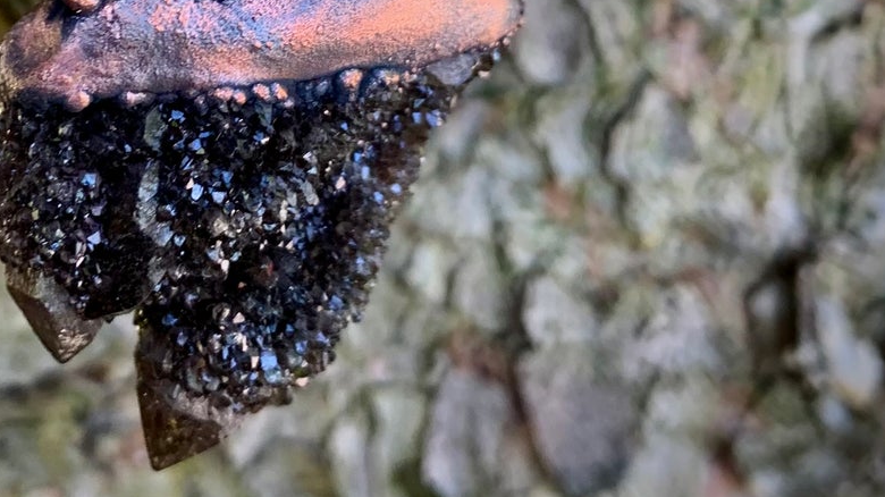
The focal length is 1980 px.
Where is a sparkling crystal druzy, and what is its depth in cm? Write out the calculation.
Location: (209, 232)
Edges: (13, 291), (495, 55)
Size in the image = √((495 − 13)² + (291 − 55)²) = 537 px
Real size ≈ 3.4 cm
Distance from the camera = focal length × real size / size in the image = 1980 × 3.4 / 537 = 12.5 cm
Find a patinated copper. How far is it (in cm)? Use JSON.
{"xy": [263, 26], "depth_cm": 12.3}
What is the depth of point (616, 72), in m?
0.16
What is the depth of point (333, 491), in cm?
17.1
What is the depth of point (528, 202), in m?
0.17
